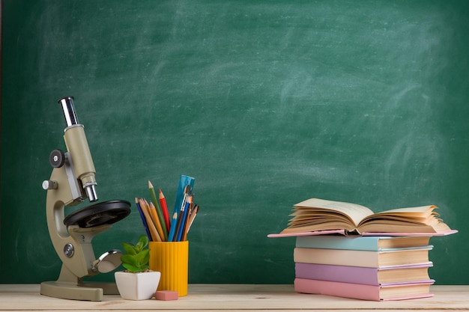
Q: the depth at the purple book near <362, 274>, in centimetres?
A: 138 centimetres
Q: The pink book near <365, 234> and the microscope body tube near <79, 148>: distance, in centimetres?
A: 45 centimetres
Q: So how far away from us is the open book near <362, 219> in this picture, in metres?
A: 1.42 metres
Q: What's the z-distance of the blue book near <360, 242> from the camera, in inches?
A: 55 inches
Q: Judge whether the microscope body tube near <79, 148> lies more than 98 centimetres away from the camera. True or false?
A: true
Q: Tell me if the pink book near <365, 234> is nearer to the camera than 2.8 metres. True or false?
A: true
